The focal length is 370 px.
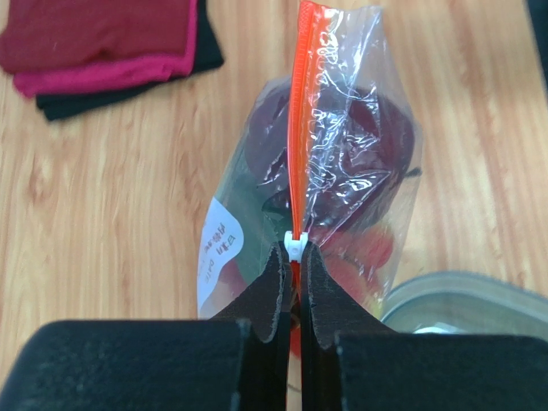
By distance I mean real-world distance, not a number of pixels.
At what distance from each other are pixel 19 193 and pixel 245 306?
452 millimetres

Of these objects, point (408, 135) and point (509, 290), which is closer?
point (408, 135)

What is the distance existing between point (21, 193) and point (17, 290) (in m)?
0.109

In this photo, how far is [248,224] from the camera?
0.181m

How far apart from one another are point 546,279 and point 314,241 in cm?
28.6

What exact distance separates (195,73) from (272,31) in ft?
0.325

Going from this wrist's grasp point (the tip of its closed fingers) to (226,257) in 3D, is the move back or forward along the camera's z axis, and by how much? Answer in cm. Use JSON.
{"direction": "forward", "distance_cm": 4.0}

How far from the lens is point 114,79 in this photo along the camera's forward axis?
409 mm

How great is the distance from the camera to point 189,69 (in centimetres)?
40.4

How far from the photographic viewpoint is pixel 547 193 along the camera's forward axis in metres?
0.331

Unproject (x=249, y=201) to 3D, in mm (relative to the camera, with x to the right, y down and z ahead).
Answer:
(-12, -2, 182)

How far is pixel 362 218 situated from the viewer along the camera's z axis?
0.543 feet

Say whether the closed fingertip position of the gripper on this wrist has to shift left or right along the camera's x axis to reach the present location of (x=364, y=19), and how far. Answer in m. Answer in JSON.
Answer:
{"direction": "right", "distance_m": 0.031}

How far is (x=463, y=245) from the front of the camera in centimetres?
33.6

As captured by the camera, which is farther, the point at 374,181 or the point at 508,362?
the point at 374,181

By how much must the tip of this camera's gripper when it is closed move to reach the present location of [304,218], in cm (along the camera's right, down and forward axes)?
(0.3, -1.5, 0.3)

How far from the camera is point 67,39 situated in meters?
0.408

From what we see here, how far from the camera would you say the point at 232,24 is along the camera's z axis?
1.425 ft

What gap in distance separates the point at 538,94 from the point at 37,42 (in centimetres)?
52.5

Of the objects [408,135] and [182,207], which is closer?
[408,135]

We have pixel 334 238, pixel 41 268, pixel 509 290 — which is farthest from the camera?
pixel 41 268

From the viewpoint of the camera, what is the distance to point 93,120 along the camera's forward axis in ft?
1.446

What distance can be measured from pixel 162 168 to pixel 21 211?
171mm

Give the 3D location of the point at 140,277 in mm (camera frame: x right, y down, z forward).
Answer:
(-136, 74, 390)

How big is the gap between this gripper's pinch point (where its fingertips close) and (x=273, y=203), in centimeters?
3.1

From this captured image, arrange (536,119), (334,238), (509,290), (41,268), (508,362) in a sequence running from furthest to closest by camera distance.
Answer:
(41,268)
(536,119)
(509,290)
(334,238)
(508,362)

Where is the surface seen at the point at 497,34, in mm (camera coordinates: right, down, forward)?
(235, -180, 373)
